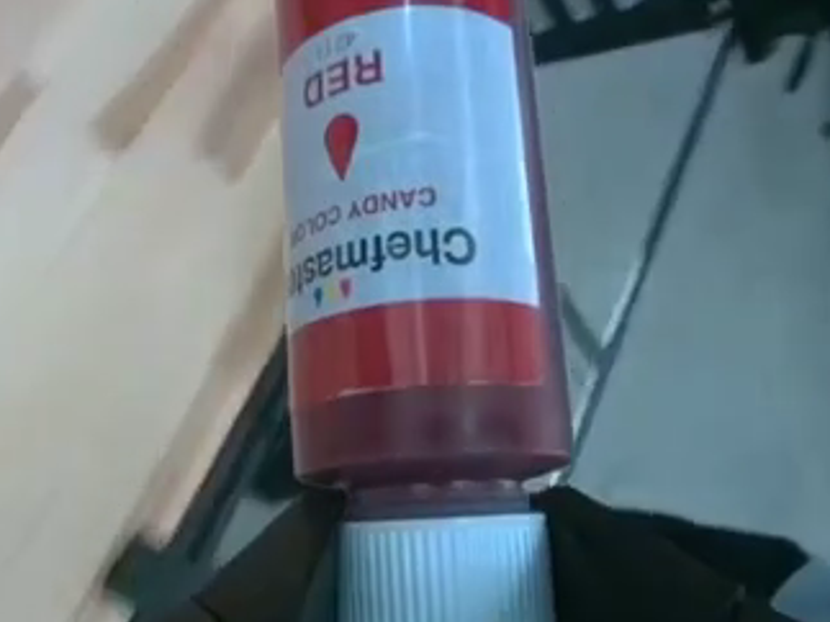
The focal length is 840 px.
Give the 3D distance separating the red candy-colour bottle at x=430, y=415 and the white label at x=407, y=181. Give it in inches. A rough figure will do. Digits only.
=> 1
Across, is the white label at x=407, y=181 bigger than 0.76 inches?
=> yes
What is the depth value of the red candy-colour bottle in inches? A rough figure will do. Digits only.
=> 4
What distance separates the white label at x=407, y=181 from the camera in inches? A rough figure will do. Digits only.
=> 4
